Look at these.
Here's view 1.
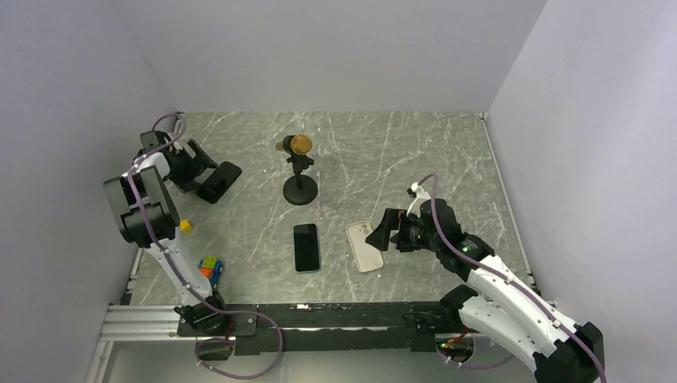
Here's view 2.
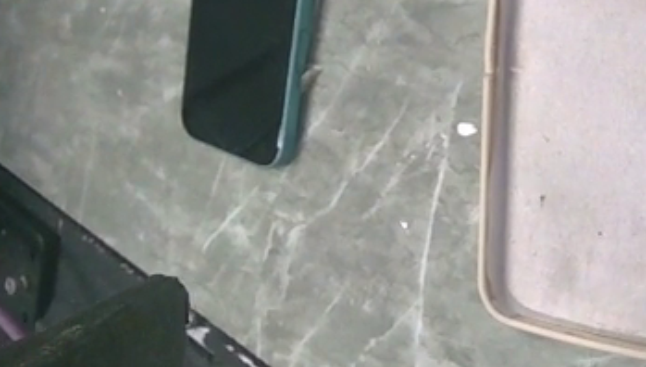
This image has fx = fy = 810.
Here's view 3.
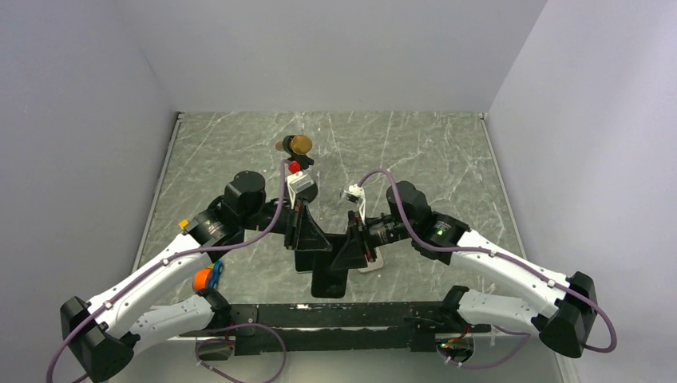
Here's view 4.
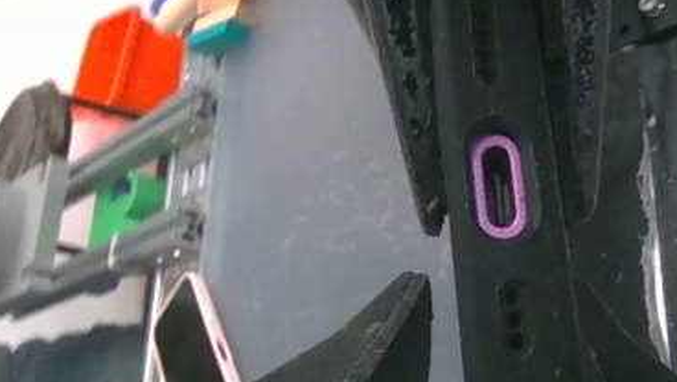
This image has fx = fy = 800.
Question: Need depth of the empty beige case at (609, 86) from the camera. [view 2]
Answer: The z-distance from the camera to the empty beige case at (609, 86) is 0.239 m.

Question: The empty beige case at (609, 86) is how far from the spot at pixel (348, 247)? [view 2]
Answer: The real-world distance between the spot at pixel (348, 247) and the empty beige case at (609, 86) is approximately 0.127 m.

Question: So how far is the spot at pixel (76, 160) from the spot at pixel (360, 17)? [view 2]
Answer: The Euclidean distance from the spot at pixel (76, 160) to the spot at pixel (360, 17) measures 0.217 m.

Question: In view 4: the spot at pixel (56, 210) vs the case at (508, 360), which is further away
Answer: Of the spot at pixel (56, 210) and the case at (508, 360), the more remote from the camera is the spot at pixel (56, 210).

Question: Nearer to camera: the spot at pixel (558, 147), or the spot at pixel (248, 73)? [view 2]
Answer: For the spot at pixel (558, 147) versus the spot at pixel (248, 73), closer to the camera is the spot at pixel (558, 147).

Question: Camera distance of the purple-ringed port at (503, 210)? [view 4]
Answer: In camera coordinates, the purple-ringed port at (503, 210) has a depth of 0.085 m.

